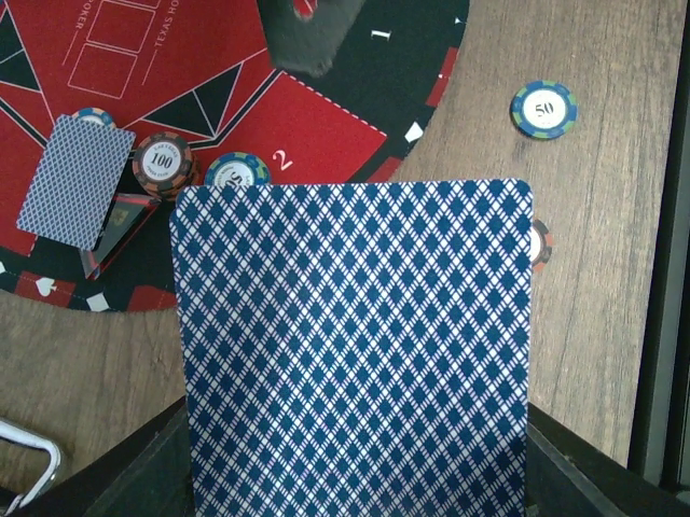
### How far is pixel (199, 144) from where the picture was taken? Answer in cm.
approximately 29.0 cm

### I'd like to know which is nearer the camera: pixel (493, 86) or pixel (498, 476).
pixel (498, 476)

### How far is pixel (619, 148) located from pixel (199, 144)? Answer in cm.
approximately 27.5 cm

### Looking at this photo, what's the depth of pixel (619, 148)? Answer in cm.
approximately 26.4 cm

